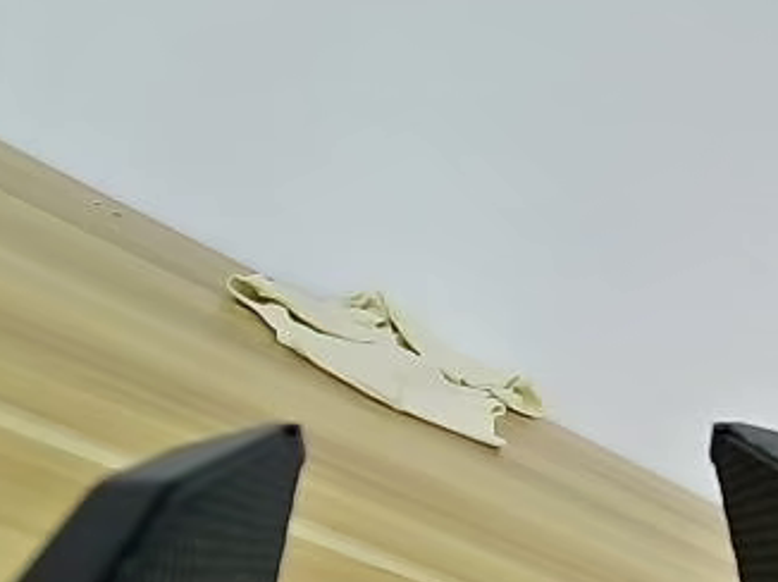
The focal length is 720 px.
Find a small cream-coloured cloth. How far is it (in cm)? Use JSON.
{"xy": [361, 337], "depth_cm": 57.2}
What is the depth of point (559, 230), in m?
0.620
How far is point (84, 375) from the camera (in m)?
0.311
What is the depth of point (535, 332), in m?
0.653
